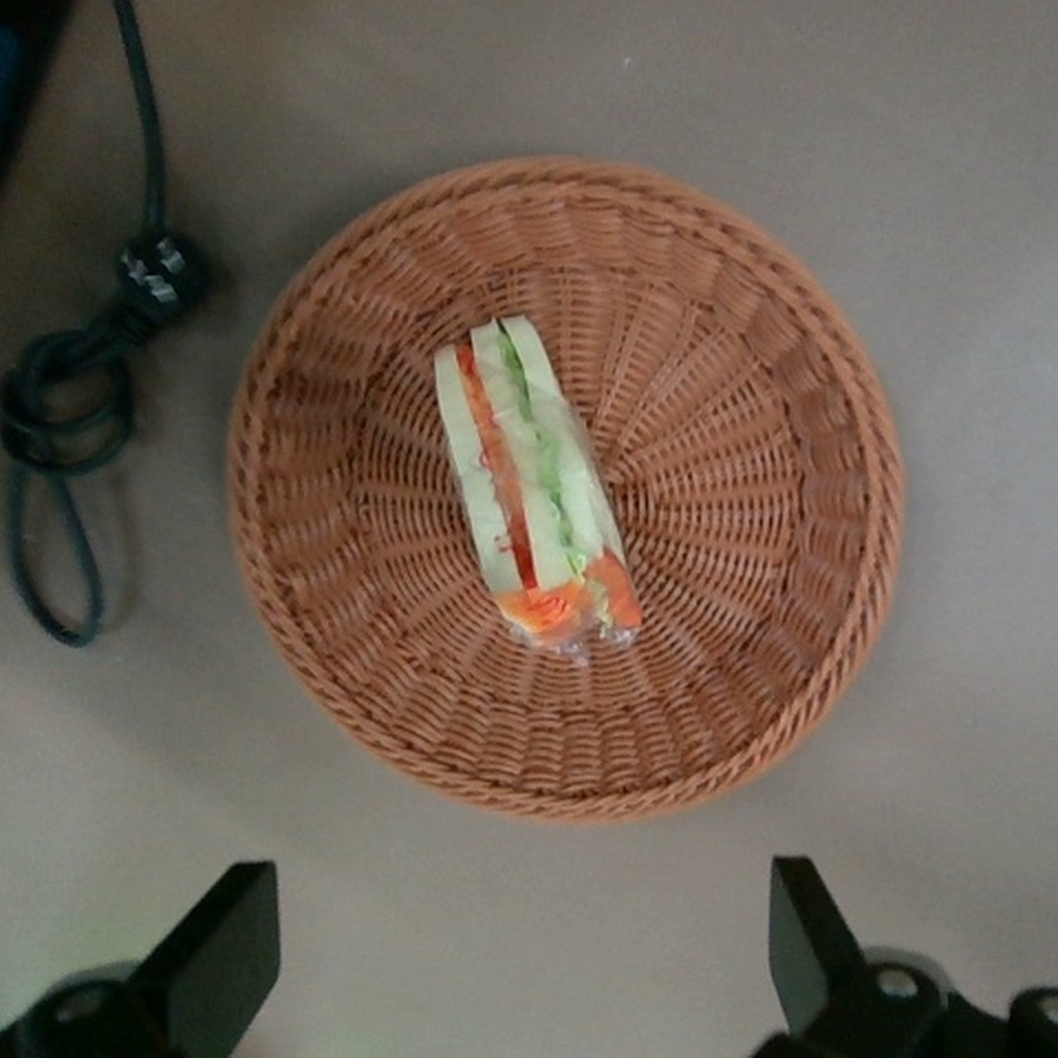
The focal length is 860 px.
From the viewpoint of this photo, the woven bowl at pixel (772, 441) is 0.397 m away.
The true width of the woven bowl at pixel (772, 441) is 0.291 m.
From the lens, the sandwich at pixel (530, 512) is about 0.345 m away.
